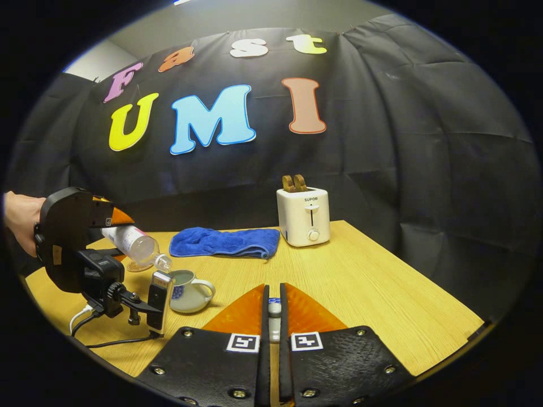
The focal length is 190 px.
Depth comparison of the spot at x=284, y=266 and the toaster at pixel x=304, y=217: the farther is the toaster at pixel x=304, y=217.
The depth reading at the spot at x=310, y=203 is 45.7 cm.
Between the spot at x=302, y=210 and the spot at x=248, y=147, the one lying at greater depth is the spot at x=248, y=147.
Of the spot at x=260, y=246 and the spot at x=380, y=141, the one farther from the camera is the spot at x=380, y=141.
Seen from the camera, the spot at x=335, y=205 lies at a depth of 70.2 cm.
